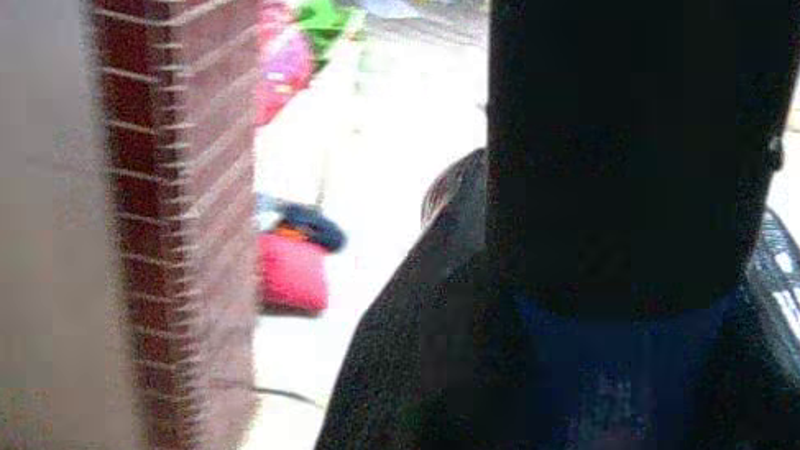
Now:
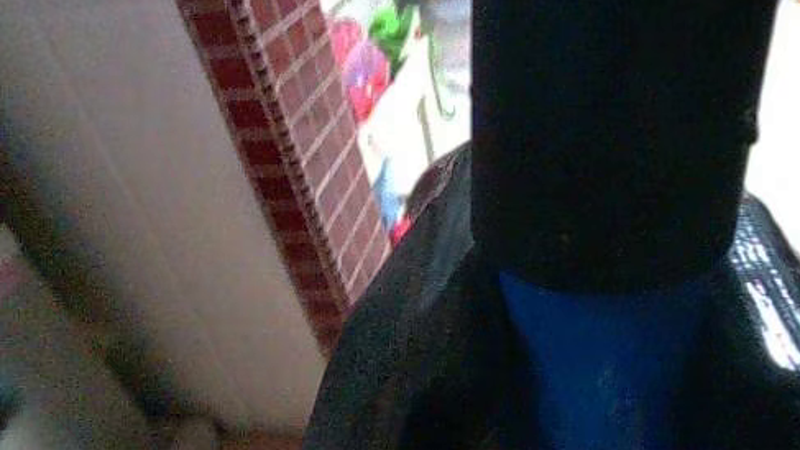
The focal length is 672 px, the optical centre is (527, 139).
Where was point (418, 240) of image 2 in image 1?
on the gripper
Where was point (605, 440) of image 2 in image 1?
on the gripper
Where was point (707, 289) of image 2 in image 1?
on the gripper
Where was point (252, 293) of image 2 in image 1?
[64, 302]
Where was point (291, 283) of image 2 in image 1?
[122, 305]
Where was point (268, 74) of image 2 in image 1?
[176, 58]
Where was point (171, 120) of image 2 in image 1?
[21, 72]
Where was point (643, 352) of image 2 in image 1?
on the gripper
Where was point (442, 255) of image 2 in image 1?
on the gripper
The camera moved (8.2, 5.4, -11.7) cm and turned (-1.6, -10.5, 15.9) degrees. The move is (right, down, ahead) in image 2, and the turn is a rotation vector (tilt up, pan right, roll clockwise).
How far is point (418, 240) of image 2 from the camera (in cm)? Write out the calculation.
In image 1: it moves with the camera, so can't triangulate
Depth ~ 6.8 cm
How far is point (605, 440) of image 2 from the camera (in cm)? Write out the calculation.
In image 1: it moves with the camera, so can't triangulate
Depth ~ 6.6 cm
